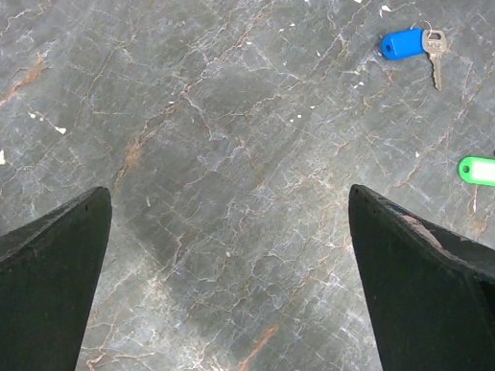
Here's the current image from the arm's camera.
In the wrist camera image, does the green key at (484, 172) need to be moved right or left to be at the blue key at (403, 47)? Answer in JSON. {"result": "left"}
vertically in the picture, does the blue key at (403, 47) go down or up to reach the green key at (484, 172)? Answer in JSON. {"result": "down"}
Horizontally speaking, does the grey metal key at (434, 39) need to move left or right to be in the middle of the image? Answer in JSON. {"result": "left"}
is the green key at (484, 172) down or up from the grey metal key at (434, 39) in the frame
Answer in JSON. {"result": "down"}
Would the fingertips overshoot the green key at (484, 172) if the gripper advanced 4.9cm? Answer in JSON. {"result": false}
